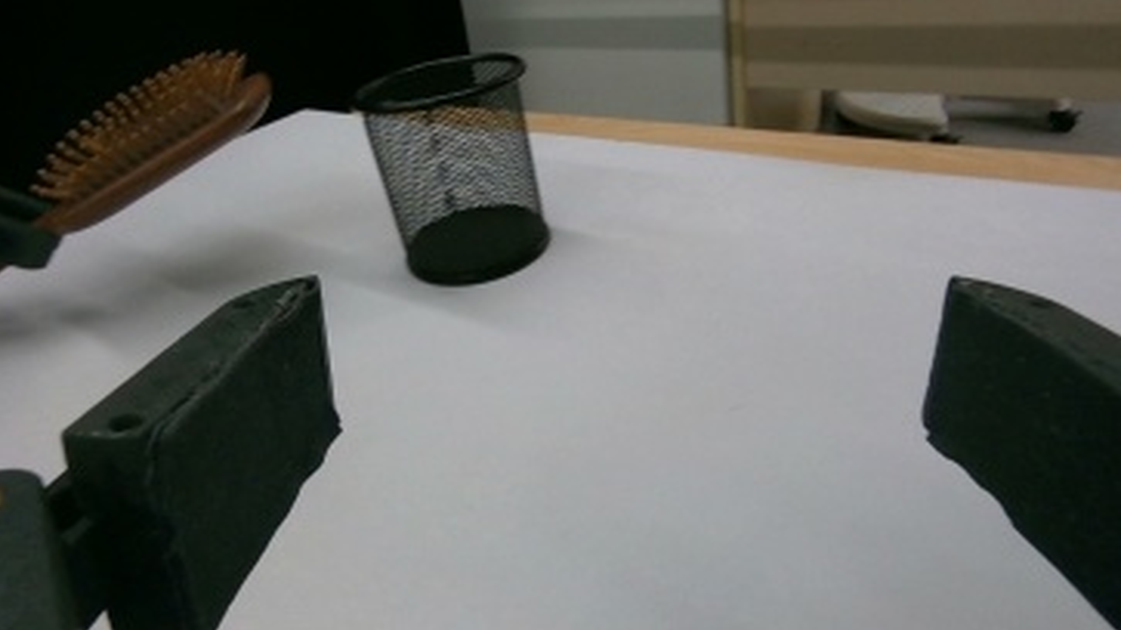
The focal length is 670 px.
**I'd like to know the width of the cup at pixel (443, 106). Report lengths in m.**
0.076

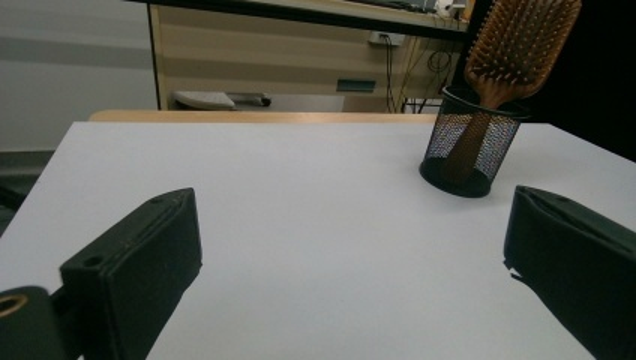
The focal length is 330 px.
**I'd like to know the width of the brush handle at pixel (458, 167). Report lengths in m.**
0.025

